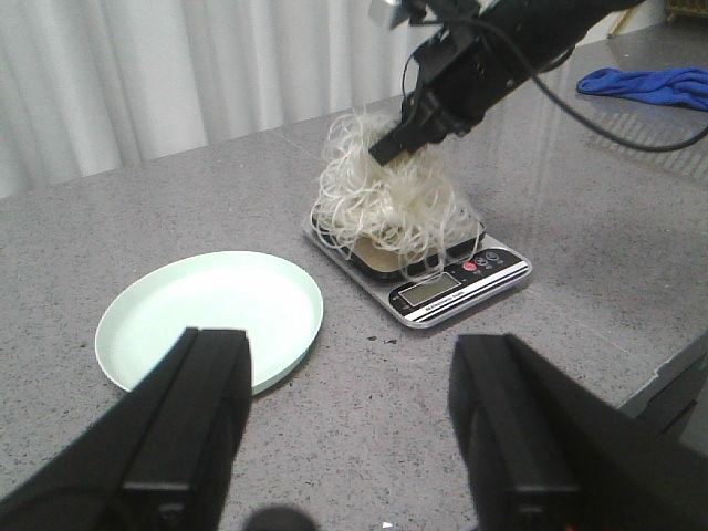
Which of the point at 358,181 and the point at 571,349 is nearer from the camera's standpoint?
the point at 571,349

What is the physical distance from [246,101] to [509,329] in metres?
0.56

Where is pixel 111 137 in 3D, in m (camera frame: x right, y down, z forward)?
(-0.328, -0.139, 0.736)

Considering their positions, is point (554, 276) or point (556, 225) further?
point (556, 225)

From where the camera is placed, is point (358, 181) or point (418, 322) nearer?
point (418, 322)

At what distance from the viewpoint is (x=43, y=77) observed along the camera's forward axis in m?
0.67

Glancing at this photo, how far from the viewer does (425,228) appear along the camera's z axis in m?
0.48

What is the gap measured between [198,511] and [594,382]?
39.7cm

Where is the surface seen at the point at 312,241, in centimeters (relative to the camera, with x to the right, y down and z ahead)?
(-4.5, 0.1, 57.9)

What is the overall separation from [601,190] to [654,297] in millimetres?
204

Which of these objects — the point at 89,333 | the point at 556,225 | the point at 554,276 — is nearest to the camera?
the point at 89,333

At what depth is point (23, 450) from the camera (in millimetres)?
372

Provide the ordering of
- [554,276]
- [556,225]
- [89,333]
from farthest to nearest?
[556,225] → [554,276] → [89,333]

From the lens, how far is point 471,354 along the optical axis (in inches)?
4.09

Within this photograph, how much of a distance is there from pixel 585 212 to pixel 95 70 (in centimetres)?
62.3

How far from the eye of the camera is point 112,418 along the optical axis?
8.2 centimetres

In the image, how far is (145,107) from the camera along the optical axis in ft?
2.47

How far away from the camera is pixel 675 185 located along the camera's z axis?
66.6 cm

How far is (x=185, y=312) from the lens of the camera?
1.576 ft

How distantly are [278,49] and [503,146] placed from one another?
0.36 m

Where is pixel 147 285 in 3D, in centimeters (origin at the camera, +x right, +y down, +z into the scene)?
(-18.9, 4.1, 49.8)

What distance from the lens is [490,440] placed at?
0.285ft

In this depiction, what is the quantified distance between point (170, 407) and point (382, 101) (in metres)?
0.92
